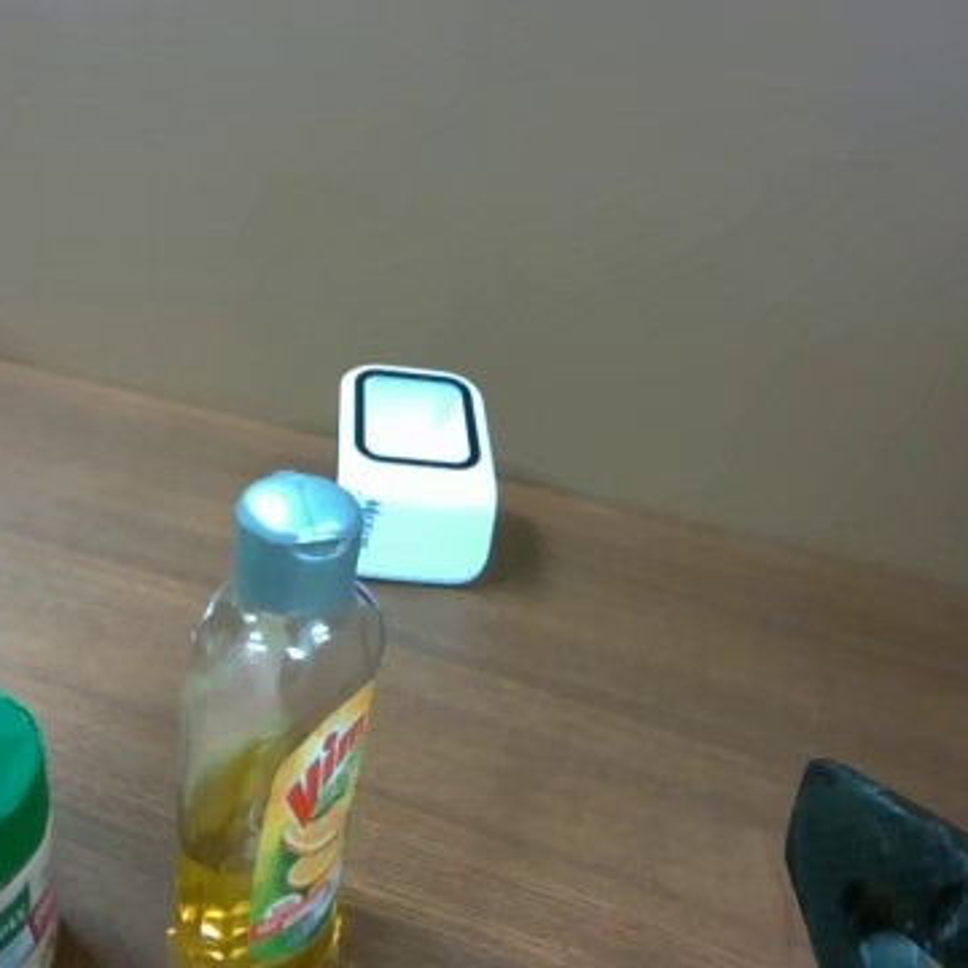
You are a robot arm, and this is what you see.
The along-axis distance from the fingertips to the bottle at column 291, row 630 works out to 10cm.
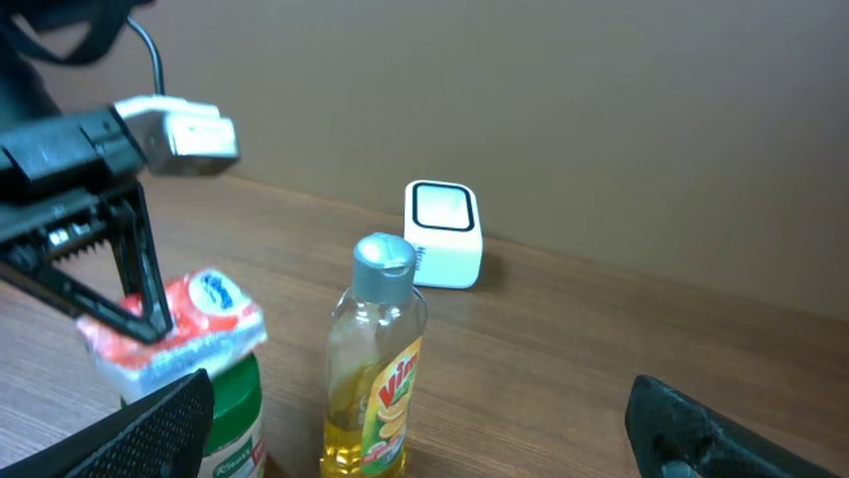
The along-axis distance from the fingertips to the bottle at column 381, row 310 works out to 10cm.
